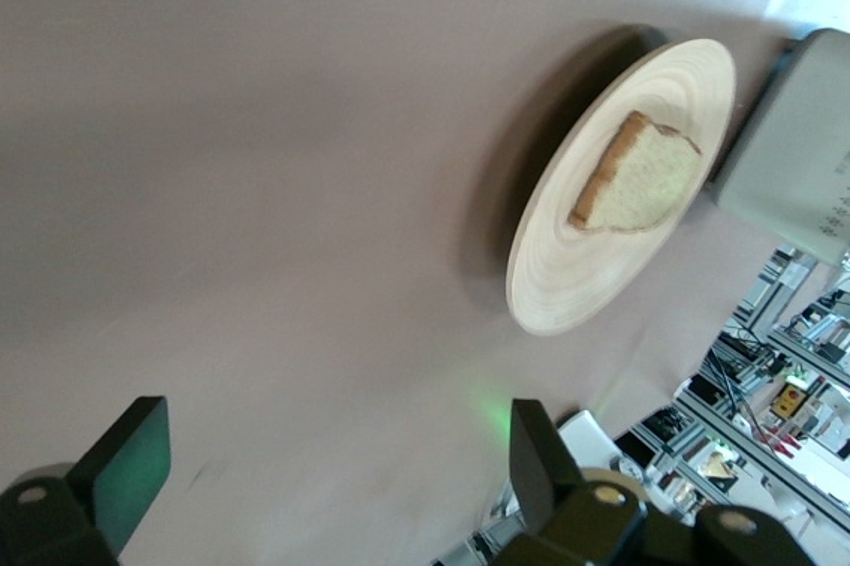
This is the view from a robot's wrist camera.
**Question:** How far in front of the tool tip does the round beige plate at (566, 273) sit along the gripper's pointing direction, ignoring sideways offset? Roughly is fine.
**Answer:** Roughly 39 centimeters

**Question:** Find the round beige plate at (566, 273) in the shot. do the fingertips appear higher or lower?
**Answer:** Lower

